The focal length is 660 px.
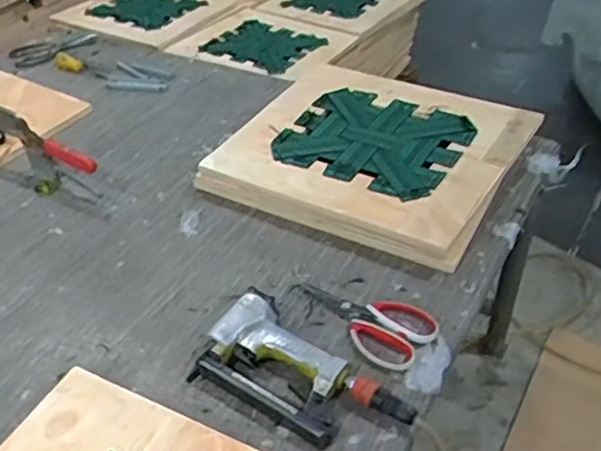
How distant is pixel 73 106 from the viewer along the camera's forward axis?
1279 millimetres

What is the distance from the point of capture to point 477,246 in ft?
3.043

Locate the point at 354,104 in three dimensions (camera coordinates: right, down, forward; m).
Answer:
(0.095, -0.213, 1.160)

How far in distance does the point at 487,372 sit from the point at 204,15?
1346 millimetres

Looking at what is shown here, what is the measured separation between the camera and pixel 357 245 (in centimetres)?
94.9

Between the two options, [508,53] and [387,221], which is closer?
[387,221]

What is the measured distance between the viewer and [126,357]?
0.803 m

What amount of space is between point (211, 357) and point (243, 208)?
0.313 meters

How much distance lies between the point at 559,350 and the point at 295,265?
2.534ft

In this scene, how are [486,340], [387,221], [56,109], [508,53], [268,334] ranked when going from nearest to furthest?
[268,334] → [387,221] → [56,109] → [486,340] → [508,53]

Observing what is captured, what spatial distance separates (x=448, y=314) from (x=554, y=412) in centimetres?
58.9

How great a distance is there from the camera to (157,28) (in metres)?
1.920

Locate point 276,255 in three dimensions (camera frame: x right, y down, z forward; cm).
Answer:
(-3.4, 4.2, 93.4)

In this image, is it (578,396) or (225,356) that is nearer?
(225,356)

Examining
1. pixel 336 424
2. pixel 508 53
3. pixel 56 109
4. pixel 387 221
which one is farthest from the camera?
pixel 508 53

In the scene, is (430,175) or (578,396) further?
(578,396)

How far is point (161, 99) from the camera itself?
1.328 metres

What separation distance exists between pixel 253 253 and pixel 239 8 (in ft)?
4.477

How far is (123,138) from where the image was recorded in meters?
1.181

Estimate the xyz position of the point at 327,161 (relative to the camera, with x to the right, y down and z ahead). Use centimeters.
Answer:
(4.3, -10.0, 102.6)

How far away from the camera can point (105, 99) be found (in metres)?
1.326

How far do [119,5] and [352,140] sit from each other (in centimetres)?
129.6

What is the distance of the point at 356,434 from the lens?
0.707m
